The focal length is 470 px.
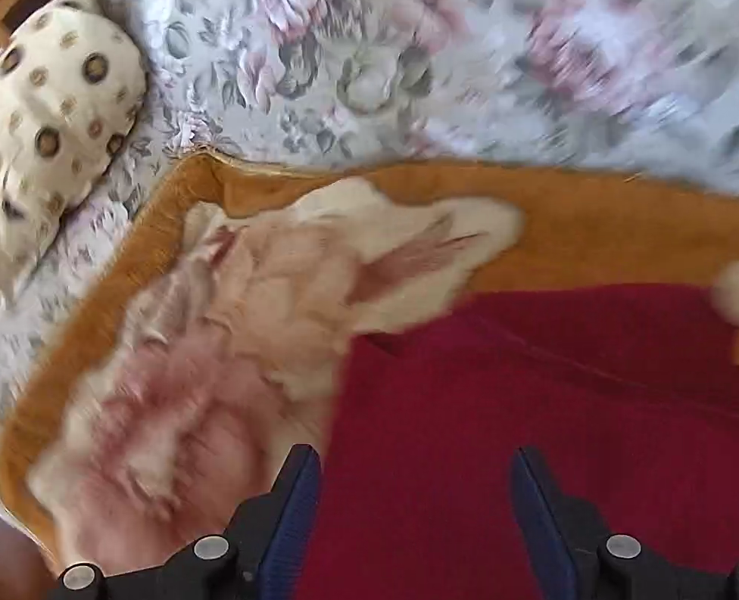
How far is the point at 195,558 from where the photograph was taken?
0.225ft

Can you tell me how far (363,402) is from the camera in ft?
0.742

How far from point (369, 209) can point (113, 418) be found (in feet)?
0.945

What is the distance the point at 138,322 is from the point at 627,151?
0.444 m

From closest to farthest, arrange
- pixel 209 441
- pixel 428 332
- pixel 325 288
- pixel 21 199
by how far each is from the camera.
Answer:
pixel 428 332 → pixel 209 441 → pixel 325 288 → pixel 21 199

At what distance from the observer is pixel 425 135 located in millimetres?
343

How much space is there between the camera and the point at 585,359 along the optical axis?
0.188 m

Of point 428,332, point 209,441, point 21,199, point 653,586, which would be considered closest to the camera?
point 653,586

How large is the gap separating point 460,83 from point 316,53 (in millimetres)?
132

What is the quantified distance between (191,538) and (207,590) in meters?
0.229

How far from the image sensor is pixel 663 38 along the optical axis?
0.618ft

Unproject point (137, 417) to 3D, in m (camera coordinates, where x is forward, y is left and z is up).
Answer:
(0.349, 0.196, -0.094)

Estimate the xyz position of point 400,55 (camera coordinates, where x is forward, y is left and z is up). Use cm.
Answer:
(30.7, -1.9, 17.8)

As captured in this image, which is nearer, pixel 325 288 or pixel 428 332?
pixel 428 332

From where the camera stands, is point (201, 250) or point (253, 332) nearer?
point (253, 332)

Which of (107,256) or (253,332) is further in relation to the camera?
(107,256)

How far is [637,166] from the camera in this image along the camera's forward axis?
0.252 m

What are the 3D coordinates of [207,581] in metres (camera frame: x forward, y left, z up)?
(0.064, 0.028, -0.045)

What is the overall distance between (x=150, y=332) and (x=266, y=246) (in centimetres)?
14.0

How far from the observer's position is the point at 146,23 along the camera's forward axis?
44.5cm

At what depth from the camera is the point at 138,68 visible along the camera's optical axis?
1.512 ft

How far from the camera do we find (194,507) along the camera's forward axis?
0.263m

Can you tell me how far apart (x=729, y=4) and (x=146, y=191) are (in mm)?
564
